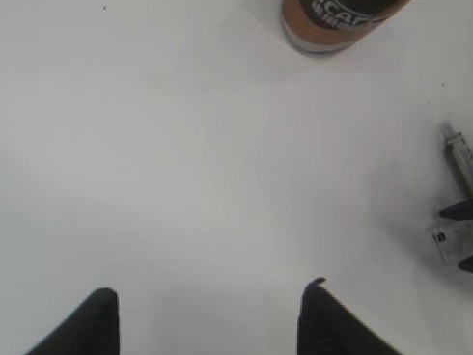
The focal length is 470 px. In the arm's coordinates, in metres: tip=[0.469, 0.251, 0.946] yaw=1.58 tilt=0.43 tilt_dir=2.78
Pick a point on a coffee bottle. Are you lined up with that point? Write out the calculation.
Coffee bottle: at (346, 14)
Spot straight below the gripper: (158, 254)
Gap right in the image ~ 0.093 m
Gap up in the image ~ 0.132 m
Image right, in the arm's axes = (cos(yaw), sin(yaw)) = (cos(1.58), sin(1.58)) = (-0.009, 1.000)
Image up, in the arm's axes = (-sin(yaw), cos(yaw)) = (-1.000, -0.009)
Move = gap right * image right + gap up * image up = 0.093 * (-0.009, 1.000) + 0.132 * (-1.000, -0.009) = (-0.133, 0.092) m
Goal = tip + move = (0.469, 0.251) + (-0.133, 0.092) = (0.336, 0.343) m
Distance to move = sqrt((-0.133)**2 + 0.092**2) = 0.162 m
Lined up (within 0.02 m)? 0.162 >= 0.02, so no
